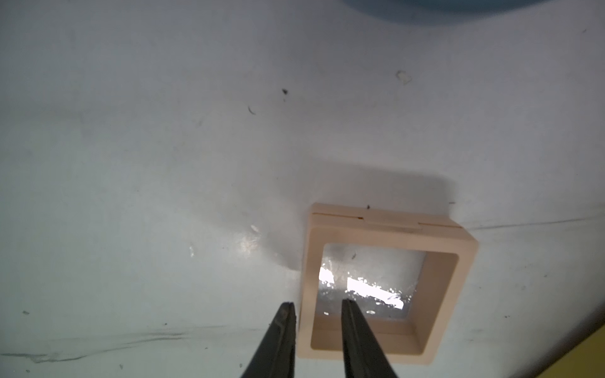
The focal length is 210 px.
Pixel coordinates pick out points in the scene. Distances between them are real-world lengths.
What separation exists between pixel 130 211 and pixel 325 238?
8.7 cm

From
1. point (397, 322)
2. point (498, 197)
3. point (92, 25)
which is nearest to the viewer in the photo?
point (92, 25)

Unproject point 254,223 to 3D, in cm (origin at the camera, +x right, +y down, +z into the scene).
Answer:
(-2.7, 1.5, 9.9)

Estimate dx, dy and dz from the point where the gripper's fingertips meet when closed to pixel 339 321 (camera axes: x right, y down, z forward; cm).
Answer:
(1.5, 1.8, 2.2)

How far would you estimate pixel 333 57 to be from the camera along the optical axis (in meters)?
0.076

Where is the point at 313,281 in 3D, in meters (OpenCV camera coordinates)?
(0.001, 0.036, 0.090)

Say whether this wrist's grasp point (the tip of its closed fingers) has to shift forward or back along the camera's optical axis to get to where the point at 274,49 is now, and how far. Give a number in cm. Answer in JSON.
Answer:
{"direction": "back", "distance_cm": 2.0}

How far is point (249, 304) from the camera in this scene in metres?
0.116

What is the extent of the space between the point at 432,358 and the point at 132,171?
0.162 meters

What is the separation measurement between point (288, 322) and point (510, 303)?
12.9 centimetres

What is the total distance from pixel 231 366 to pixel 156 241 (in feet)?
0.294

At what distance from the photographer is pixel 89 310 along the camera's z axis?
113 mm

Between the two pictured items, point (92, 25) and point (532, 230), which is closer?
point (92, 25)

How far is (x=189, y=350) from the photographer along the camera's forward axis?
4.97 inches

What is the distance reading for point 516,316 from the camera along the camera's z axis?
0.124 metres

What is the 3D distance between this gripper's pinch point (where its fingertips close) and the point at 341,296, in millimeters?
26

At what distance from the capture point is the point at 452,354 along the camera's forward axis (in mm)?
134

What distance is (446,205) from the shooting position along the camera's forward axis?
0.322ft

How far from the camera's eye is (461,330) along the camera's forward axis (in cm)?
12.7

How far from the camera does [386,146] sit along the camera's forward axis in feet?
0.287

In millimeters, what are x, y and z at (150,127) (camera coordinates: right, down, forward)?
(-63, -23, 83)

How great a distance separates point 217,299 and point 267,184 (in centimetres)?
6.9

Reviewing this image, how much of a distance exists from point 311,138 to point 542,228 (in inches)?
4.73

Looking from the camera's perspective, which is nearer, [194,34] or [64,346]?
[194,34]

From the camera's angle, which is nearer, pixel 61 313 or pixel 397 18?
pixel 397 18

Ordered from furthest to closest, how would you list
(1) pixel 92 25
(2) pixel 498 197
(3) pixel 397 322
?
1. (3) pixel 397 322
2. (2) pixel 498 197
3. (1) pixel 92 25

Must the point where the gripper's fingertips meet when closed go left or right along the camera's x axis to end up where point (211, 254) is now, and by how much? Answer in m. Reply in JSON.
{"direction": "left", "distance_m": 0.050}
